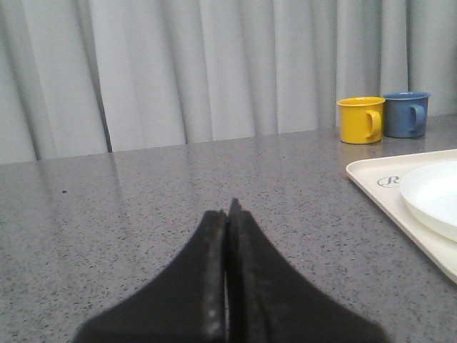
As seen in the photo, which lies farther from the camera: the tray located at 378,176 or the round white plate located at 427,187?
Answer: the tray
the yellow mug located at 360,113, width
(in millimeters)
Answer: 70 mm
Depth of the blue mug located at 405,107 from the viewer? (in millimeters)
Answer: 583 mm
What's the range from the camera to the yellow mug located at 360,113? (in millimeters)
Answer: 572 mm
